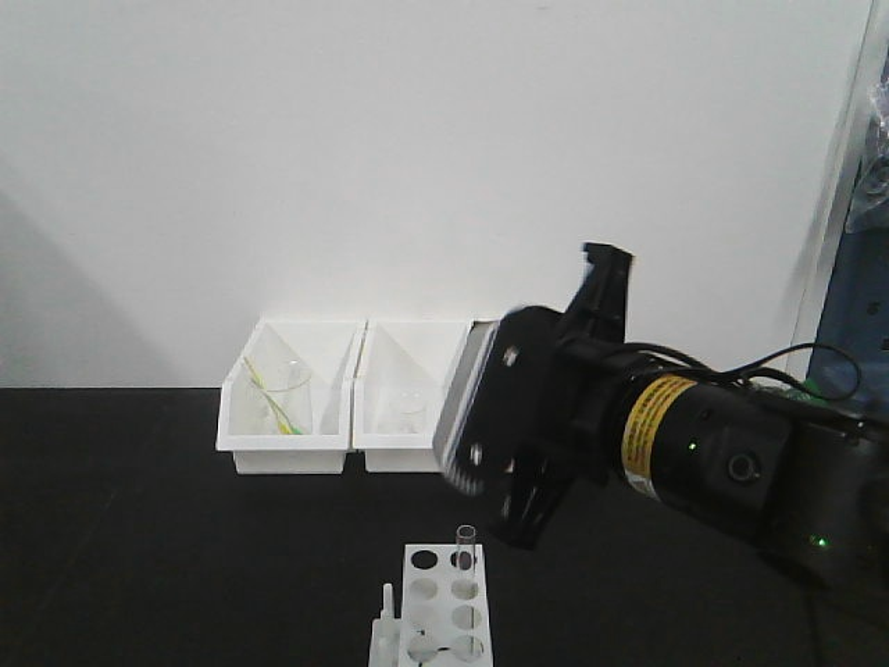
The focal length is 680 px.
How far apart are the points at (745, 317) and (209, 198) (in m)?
0.78
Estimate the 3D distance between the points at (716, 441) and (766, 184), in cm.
77.5
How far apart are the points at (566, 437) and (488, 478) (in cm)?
4.3
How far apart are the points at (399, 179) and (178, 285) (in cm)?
35.3
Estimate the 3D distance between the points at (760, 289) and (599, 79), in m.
0.39
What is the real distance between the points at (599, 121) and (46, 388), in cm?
88.5
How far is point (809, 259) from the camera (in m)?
0.95
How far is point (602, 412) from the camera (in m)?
0.30
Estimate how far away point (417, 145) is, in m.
0.89
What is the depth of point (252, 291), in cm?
97.0
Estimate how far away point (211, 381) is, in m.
1.03
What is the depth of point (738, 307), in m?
0.99
